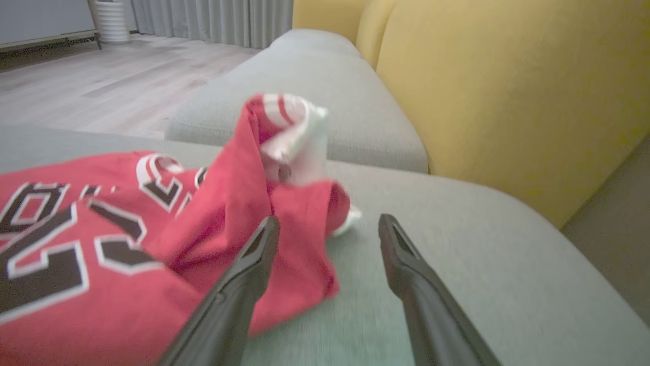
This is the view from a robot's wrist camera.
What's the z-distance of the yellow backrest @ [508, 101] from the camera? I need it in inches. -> Relative to the camera, the yellow backrest @ [508, 101] sits at a depth of 15.4in.
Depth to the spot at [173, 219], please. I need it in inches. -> The range from the camera to the spot at [173, 219] is 6.3in.
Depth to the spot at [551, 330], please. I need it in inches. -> The spot at [551, 330] lies at roughly 7.3in from the camera.
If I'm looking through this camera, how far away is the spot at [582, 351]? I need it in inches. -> The spot at [582, 351] is at a depth of 6.9in.
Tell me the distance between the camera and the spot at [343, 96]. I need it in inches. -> Measured from the camera, the spot at [343, 96] is 25.0in away.
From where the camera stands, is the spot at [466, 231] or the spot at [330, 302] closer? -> Of the spot at [466, 231] and the spot at [330, 302], the lower depth value goes to the spot at [330, 302].
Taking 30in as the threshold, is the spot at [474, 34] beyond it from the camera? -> No
